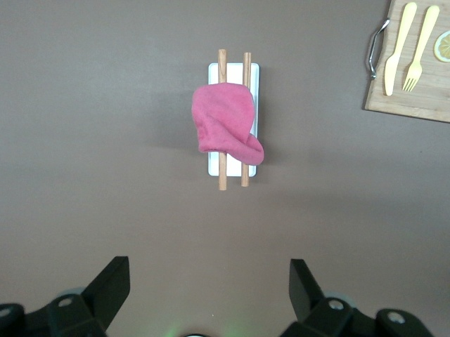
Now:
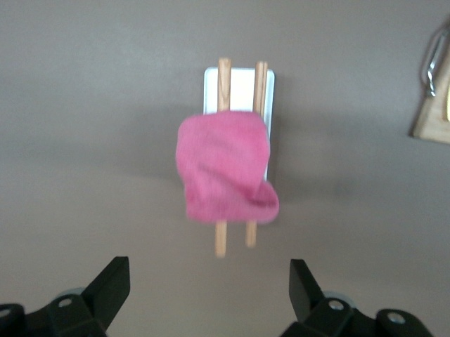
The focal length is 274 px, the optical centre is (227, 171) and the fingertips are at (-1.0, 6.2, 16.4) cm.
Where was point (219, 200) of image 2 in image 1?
[220, 136]
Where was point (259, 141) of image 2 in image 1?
[247, 103]
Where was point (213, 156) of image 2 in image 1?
[216, 110]
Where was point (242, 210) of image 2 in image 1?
[236, 146]
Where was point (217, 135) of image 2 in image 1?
[218, 97]
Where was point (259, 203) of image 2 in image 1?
[248, 145]
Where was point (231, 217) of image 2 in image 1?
[229, 148]
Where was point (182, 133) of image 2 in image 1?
[195, 95]
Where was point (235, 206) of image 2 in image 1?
[231, 142]
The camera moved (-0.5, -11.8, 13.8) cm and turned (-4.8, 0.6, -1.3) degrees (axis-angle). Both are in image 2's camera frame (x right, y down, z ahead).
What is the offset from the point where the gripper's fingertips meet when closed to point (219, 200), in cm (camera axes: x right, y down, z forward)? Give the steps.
In image 1: (220, 136)
Lens distortion: small
Corrected for the turn = (220, 136) rotated by (4.8, -0.6, 1.3) degrees = (218, 112)
Disparity in y = 112 − 200 = -88 px
Pixels from centre = 112 − 171 = -59 px
Depth = (focal length × move down − pixels from centre × move ahead) / disparity = (274 × (-11.8) − (-59) × 13.8) / (-88) = (-3233.2 − (-814.2)) / (-88) = -2419 / (-88) = 27.5 cm
Right of the camera = (x − centre x) × depth / focal length = (219 − 227) × 27.5 / 274 = -0.8 cm
Down from the camera = (y − centre y) × depth / focal length = (200 − 171) × 27.5 / 274 = 2.9 cm
From the fingertips = (right, down, depth) − fingertips = (-0.8, 2.9, 27.5) − (-1.0, 6.2, 16.4) = (0.2, -3.3, 11.1) cm
Would the fingertips close on that exact spot? no
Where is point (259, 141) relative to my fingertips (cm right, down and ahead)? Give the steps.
In image 1: (247, 103)
Lens distortion: small
Corrected for the turn = (247, 103) rotated by (4.8, -0.6, 1.3) degrees = (246, 79)
Disparity in y = 79 − 141 = -62 px
Pixels from centre = 79 − 171 = -92 px
Depth = (focal length × move down − pixels from centre × move ahead) / disparity = (274 × (-11.8) − (-92) × 13.8) / (-62) = (-3233.2 − (-1269.6)) / (-62) = -1963.6 / (-62) = 31.7 cm
Right of the camera = (x − centre x) × depth / focal length = (259 − 227) × 31.7 / 274 = 3.7 cm
Down from the camera = (y − centre y) × depth / focal length = (141 − 171) × 31.7 / 274 = -3.5 cm
From the fingertips = (right, down, depth) − fingertips = (3.7, -3.5, 31.7) − (-1.0, 6.2, 16.4) = (4.7, -9.7, 15.3) cm
Would the fingertips close on that exact spot? no
